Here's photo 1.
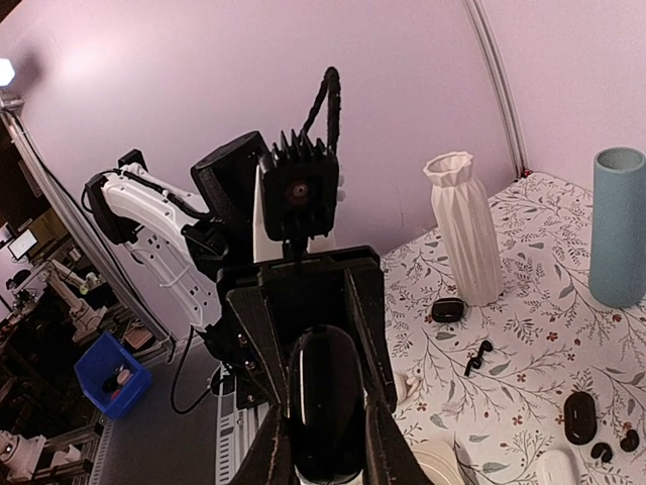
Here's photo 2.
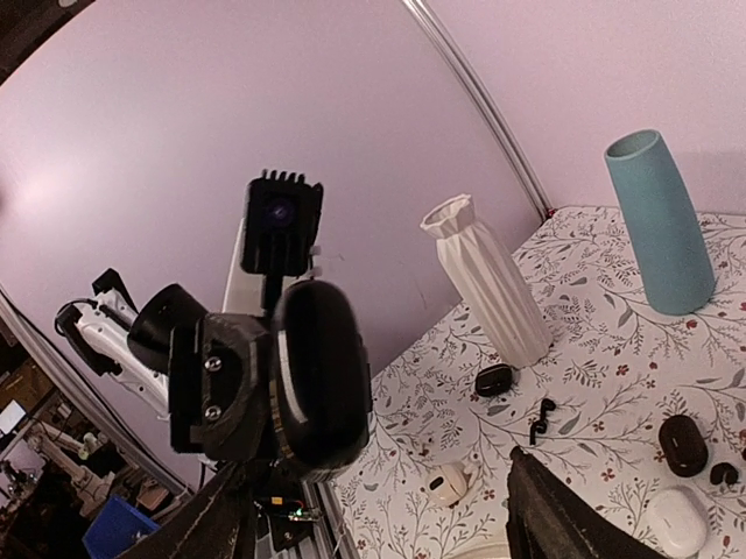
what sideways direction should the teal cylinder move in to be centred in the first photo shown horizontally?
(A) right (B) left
(B) left
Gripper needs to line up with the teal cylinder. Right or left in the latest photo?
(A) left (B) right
(B) right
